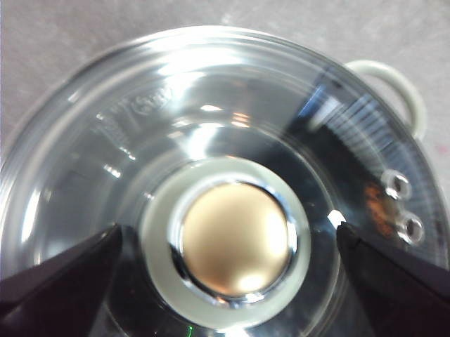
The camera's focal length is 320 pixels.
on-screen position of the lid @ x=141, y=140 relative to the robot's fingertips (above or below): Above.
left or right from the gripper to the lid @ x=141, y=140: Left.
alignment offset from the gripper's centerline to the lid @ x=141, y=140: Left: 5.3 cm, up: 2.0 cm.
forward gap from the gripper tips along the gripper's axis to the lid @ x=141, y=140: 7.1 cm.
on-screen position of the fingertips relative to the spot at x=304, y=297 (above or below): Above.
